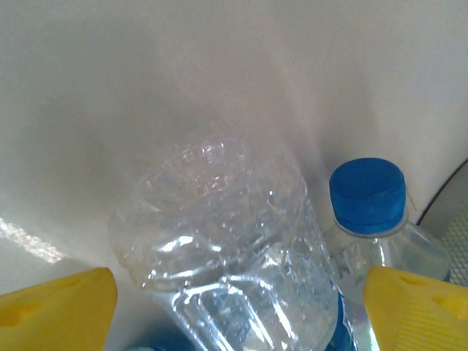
The lateral offset of the blue cap seen at (367,194) from the gripper fingertips is 5.2 centimetres right.
From the lens, the blue cap seen at (367,194) is about 11.7 centimetres away.
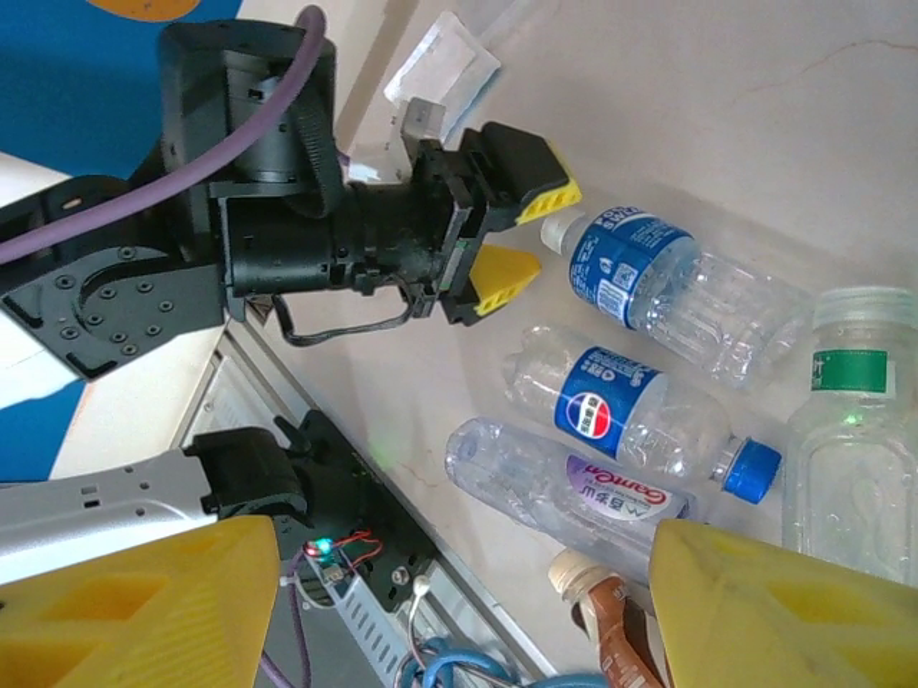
The lateral offset of the white-capped bottle seen at (854,430) from the gripper fingertips is 16.8 centimetres right.
From the lens, the Ganten bottle seen at (574,488) is about 31.4 centimetres away.
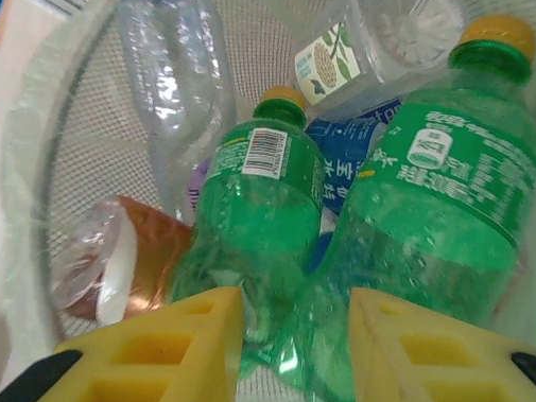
The lateral offset of the bin seen at (81,73) from the gripper fingertips is 12.2 centimetres left.
From the lens, the blue-labelled bottle seen at (340,162) is about 24.3 centimetres away.
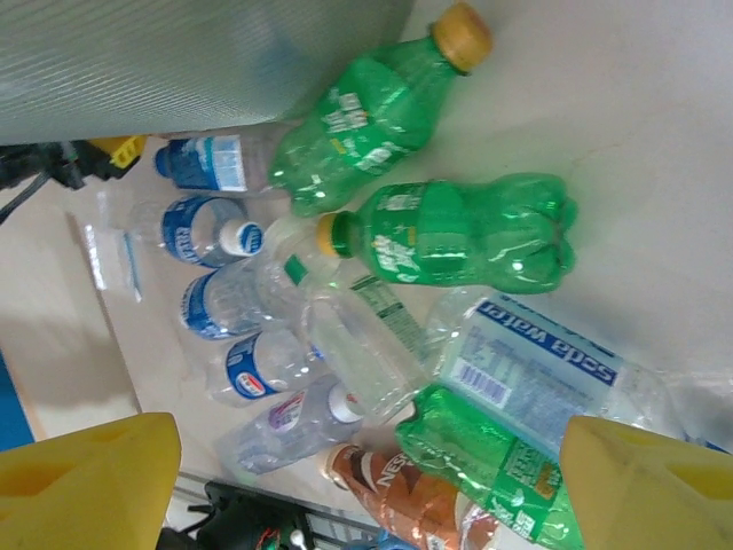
The lateral offset of the green bottles seen at (471,234) from the gripper fingertips is 5.1 centimetres right.
From the lens, the green bottles seen at (471,234) is about 22.5 centimetres away.
